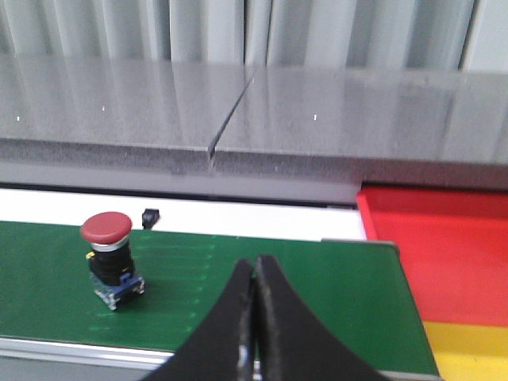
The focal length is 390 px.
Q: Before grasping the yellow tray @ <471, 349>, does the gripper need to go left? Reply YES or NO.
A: NO.
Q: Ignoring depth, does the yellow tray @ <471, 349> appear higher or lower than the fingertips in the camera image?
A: Lower.
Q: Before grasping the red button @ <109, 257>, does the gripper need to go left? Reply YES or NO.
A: YES.
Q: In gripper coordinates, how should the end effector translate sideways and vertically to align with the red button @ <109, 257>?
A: Left 11.3 centimetres, down 9.0 centimetres.
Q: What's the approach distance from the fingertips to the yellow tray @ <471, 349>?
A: 19.0 centimetres.
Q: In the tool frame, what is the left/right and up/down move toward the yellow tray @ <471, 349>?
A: Right 19.9 centimetres, down 20.2 centimetres.
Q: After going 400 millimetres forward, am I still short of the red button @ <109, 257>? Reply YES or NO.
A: NO.
